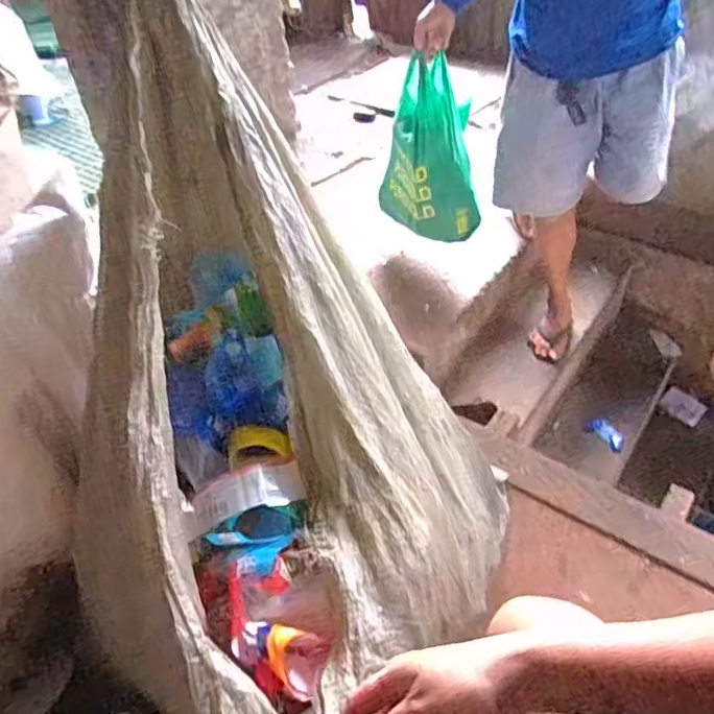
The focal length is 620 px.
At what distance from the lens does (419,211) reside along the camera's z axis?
1.60 m

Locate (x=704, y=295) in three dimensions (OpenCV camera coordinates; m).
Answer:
(1.117, -0.197, 1.988)

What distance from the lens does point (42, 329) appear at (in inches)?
35.27

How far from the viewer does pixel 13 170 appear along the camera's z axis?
1157mm

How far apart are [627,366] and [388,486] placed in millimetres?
1818

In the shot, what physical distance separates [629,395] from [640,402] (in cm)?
5.0

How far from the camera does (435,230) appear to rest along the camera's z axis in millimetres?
1595

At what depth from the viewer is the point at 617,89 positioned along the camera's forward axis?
1372mm

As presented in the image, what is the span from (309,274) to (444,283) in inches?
42.89

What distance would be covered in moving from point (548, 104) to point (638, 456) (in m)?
1.43

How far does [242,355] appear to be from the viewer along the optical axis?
2.326ft

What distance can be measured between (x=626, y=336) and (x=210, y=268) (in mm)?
1710

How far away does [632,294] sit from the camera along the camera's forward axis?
2.10 m

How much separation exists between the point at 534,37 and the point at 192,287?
100.1 cm

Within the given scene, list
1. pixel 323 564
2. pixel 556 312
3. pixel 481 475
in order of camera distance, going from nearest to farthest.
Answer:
pixel 323 564, pixel 481 475, pixel 556 312

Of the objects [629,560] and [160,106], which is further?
[629,560]

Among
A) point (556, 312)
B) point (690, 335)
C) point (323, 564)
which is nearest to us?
point (323, 564)

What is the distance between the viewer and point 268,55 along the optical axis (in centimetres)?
83.9

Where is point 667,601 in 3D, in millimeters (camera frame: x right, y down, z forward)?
(528, 416, 1049)

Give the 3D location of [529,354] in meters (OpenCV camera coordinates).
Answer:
(0.488, -0.007, 1.746)

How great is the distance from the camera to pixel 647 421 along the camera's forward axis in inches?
87.39

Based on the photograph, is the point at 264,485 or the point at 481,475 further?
the point at 481,475

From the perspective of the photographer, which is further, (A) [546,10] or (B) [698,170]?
(B) [698,170]
